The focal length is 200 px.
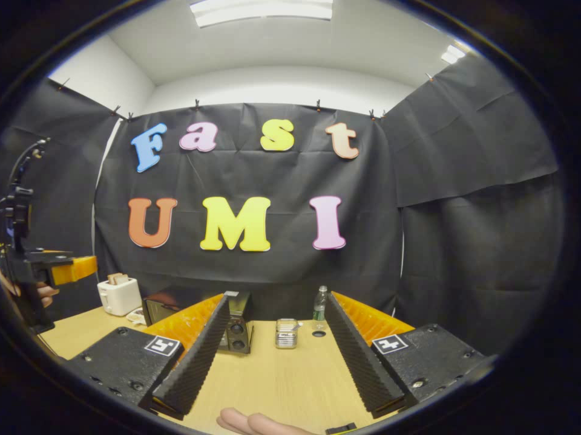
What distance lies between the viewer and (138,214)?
808 millimetres

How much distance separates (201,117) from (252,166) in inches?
21.98

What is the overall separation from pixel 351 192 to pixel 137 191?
3.876 ft

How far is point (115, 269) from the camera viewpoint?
718 mm

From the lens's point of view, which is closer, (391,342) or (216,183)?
(391,342)

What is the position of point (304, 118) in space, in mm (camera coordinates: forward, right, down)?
(1096, 104, -719)

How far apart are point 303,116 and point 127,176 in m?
1.168

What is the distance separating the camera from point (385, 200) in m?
0.996

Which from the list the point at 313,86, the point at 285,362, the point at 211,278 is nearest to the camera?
the point at 285,362

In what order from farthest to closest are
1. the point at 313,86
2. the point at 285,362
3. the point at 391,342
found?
the point at 313,86, the point at 285,362, the point at 391,342

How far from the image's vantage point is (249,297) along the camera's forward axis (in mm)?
648

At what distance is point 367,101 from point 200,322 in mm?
1777

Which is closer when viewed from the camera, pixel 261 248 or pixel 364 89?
pixel 261 248

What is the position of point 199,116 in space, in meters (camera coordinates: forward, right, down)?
(0.999, -0.572, -0.751)

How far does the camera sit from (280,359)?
436 mm

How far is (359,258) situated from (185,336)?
37.94 inches

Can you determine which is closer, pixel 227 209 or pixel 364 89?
pixel 227 209

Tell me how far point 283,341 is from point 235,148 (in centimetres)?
107.7

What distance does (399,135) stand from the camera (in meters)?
0.955

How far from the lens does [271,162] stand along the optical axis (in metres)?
1.008

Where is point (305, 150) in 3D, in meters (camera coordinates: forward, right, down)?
(1.044, 0.093, -0.431)

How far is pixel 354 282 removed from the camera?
901 millimetres

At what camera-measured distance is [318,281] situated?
889 millimetres
